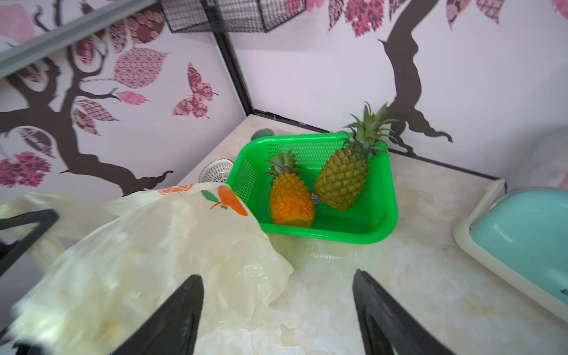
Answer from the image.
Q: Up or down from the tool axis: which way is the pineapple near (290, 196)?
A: down
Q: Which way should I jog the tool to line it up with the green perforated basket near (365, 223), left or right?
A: right
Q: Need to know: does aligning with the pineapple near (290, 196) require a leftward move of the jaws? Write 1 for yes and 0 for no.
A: 0
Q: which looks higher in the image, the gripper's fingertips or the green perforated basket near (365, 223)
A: the green perforated basket near (365, 223)
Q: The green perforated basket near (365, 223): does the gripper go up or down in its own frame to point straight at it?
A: down
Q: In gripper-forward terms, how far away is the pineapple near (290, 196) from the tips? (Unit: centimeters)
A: approximately 29.7 cm
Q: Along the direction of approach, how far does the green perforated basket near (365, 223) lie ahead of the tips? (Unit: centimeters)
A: approximately 29.2 cm
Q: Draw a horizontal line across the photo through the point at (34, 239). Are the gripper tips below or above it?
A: below
